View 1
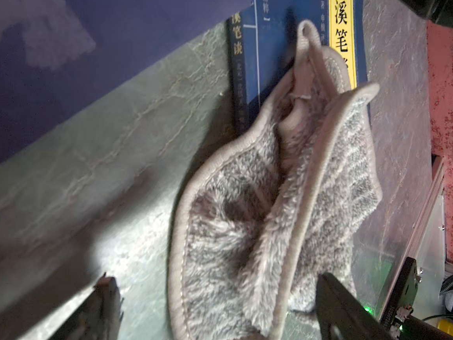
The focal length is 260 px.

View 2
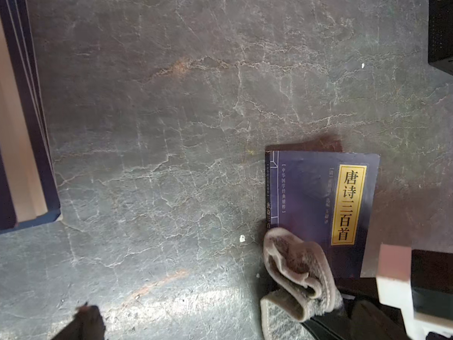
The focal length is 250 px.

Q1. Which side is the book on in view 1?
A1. left

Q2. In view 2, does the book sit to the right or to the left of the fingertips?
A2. right

